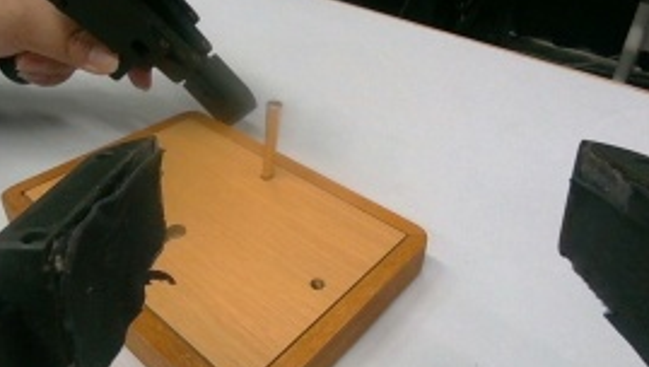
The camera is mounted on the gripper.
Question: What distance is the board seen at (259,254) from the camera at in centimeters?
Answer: 22.5 centimeters

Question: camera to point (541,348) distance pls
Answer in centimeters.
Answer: 21.9 centimeters

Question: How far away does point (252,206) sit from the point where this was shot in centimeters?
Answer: 25.1 centimeters

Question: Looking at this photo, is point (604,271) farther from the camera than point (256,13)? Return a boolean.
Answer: False

